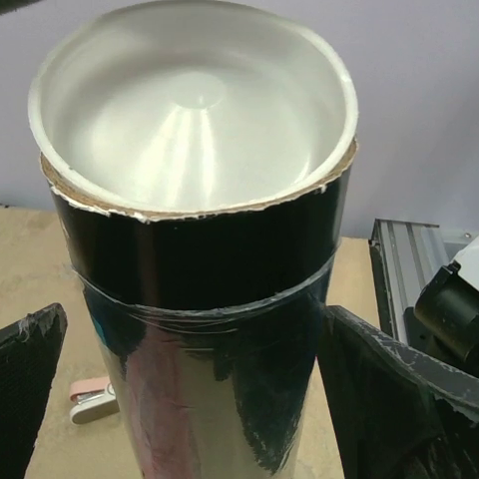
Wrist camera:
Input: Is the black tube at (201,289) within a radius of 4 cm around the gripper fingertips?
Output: no
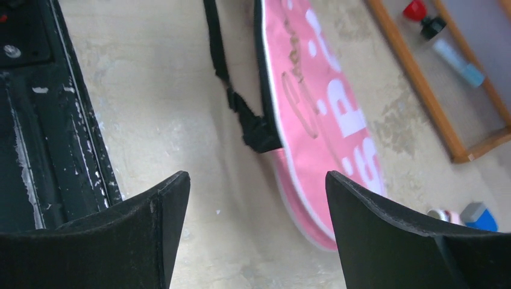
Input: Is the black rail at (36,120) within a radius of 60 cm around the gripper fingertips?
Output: yes
